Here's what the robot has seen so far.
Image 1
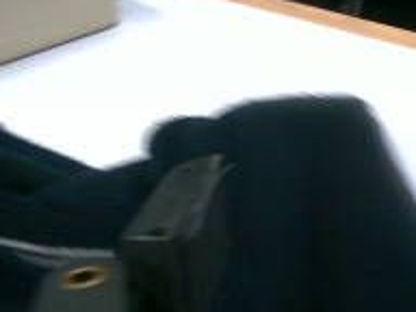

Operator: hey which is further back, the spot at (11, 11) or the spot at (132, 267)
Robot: The spot at (11, 11).
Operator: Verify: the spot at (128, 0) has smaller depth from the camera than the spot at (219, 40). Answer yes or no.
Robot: No.
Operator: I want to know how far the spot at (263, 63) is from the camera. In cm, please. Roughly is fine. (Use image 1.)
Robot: 44 cm.
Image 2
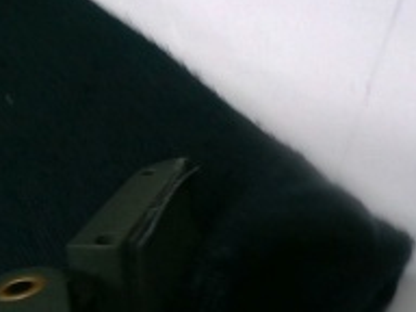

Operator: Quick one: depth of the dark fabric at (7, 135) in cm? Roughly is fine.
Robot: 15 cm.
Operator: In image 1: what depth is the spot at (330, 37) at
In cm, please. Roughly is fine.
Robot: 49 cm.
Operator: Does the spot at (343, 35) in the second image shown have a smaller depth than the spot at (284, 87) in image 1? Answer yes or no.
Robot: Yes.
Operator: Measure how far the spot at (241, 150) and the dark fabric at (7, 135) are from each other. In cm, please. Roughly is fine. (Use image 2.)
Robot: 7 cm.
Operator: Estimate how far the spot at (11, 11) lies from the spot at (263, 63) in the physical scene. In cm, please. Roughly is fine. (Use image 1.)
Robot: 22 cm.
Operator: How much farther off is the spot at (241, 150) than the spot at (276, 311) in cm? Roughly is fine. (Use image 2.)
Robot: 3 cm.
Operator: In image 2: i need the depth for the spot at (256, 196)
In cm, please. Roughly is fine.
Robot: 10 cm.
